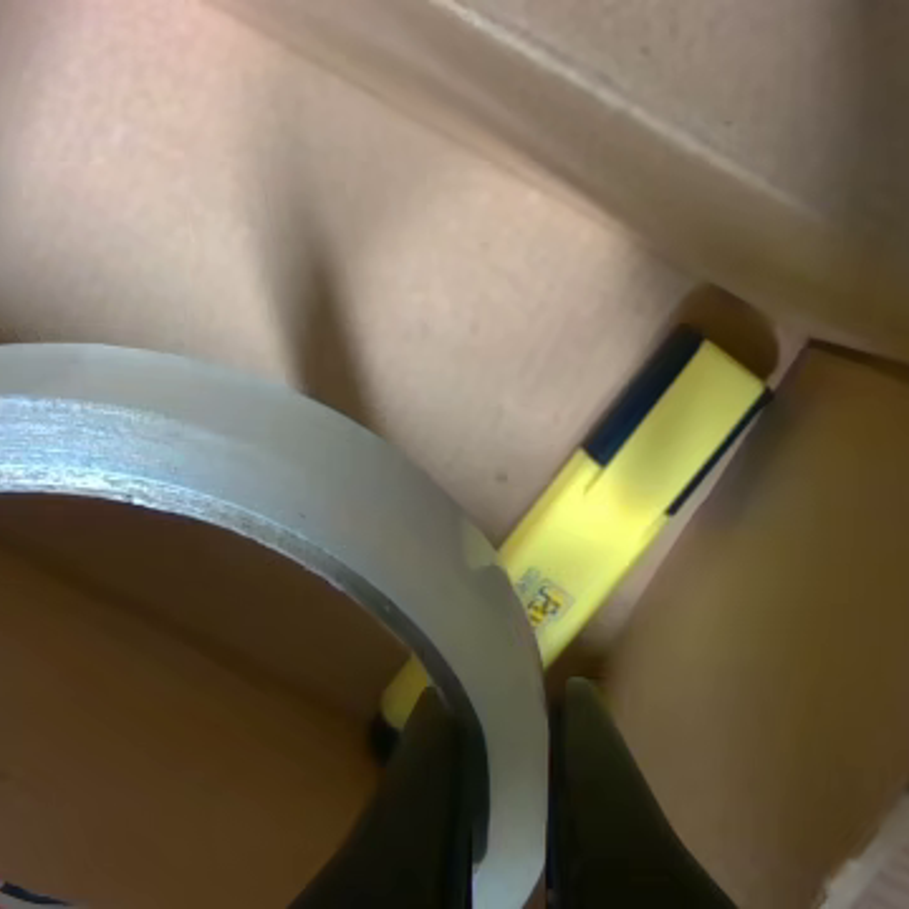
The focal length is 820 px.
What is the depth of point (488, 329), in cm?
17.4
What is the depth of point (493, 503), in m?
0.18
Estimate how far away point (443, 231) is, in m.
0.17
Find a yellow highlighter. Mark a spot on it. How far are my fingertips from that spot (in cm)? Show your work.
Where the fingertips would meet: at (498, 752), depth ≈ 9.5 cm
Yellow highlighter: at (690, 402), depth ≈ 16.4 cm
Ahead = object depth - fingertip depth = 16.4 - 9.5 = 6.9 cm
Right of the fingertips ≈ 3.8 cm
Down from the fingertips ≈ -4.5 cm
Total distance = √(ahead² + right² + down²) = √(6.9² + 3.8² + (-4.5)²) = 9.1 cm
